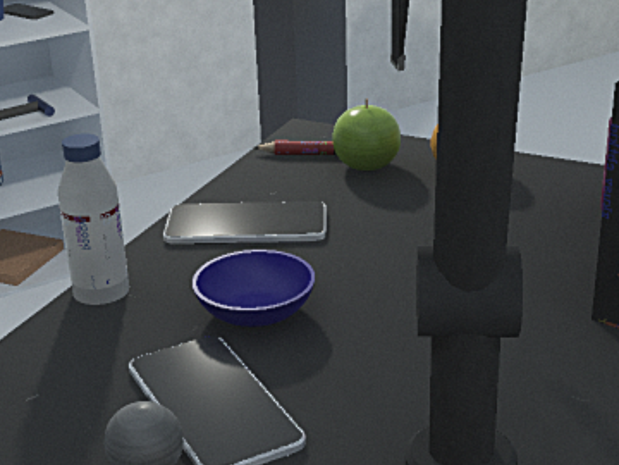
> How far is the surface at x=90, y=295 from the marker at pixel x=298, y=148? Round it.
about 35 centimeters
> Find the depth of the marker at pixel x=298, y=148. Round it.
about 123 centimeters
> Ranking the surface at x=430, y=198 and the surface at x=90, y=295 by distance from the camera, which comes out farther?
the surface at x=430, y=198
> The phone at pixel x=246, y=223 and the surface at x=62, y=272: which one is nearer to the camera?
the phone at pixel x=246, y=223
> In this picture, how far from the camera is the surface at x=79, y=223? Round it.
about 92 centimeters
> Tell me the distance from the camera to the surface at x=545, y=407. Round it.
about 81 centimeters
